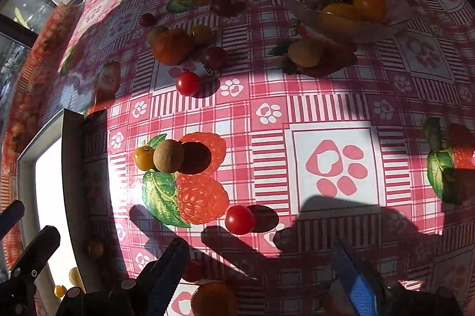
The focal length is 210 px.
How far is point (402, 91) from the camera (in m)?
0.147
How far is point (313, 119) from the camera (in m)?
0.157
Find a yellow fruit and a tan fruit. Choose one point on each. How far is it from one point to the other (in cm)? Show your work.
Yellow fruit: pixel (144, 157), depth ~ 15.7 cm
Tan fruit: pixel (168, 156), depth ~ 14.8 cm
Gap across the image ~ 2.7 cm
Depth gap = 15.7 - 14.8 = 0.9 cm
Total distance = sqrt(gap across the image**2 + depth gap**2) = sqrt(2.7**2 + 0.9**2) = 2.8 cm
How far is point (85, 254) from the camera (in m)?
0.163
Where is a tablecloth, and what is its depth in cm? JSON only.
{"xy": [334, 104], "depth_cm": 15.6}
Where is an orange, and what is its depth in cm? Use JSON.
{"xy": [214, 304], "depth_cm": 13.5}
